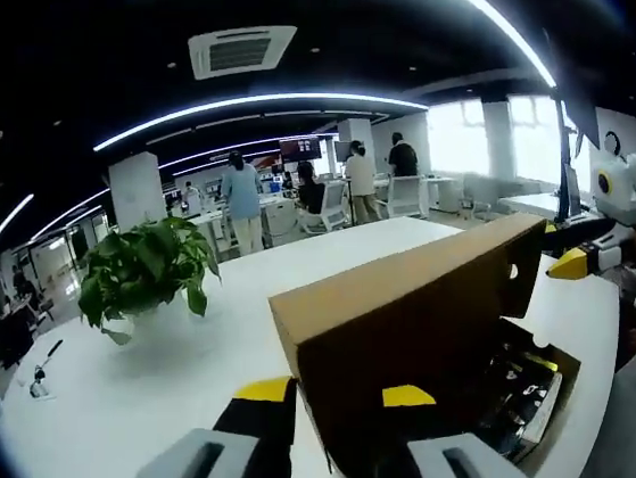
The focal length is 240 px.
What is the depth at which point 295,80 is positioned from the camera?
3.465 metres

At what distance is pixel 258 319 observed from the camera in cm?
52.9

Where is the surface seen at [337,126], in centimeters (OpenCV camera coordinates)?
(48.3, -316.7, 620.5)

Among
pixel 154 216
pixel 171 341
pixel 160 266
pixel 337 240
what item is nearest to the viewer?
pixel 160 266

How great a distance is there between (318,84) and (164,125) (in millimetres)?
3033

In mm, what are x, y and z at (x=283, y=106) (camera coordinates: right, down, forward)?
(-762, -2833, 4509)

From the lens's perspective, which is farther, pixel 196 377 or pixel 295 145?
pixel 295 145

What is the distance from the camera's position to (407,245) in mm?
850

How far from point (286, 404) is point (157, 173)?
6.293 metres

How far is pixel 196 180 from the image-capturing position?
5830mm

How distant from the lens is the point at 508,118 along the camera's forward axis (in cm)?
297.6

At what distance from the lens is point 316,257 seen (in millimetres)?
864

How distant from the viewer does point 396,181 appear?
2628 mm

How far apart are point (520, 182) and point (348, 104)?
3.891m

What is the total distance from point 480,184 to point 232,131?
545.2cm

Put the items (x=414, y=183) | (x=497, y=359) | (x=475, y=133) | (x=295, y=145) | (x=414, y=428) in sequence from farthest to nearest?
(x=475, y=133)
(x=295, y=145)
(x=414, y=183)
(x=497, y=359)
(x=414, y=428)

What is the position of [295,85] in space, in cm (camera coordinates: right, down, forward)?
(-45.2, -274.0, 362.7)

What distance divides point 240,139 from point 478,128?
5639 mm

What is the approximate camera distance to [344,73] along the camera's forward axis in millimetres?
3444

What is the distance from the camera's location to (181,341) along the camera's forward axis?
0.465 metres

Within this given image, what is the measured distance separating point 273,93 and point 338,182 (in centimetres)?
223.7

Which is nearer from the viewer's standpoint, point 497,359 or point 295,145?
point 497,359

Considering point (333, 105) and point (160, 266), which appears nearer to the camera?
point (160, 266)
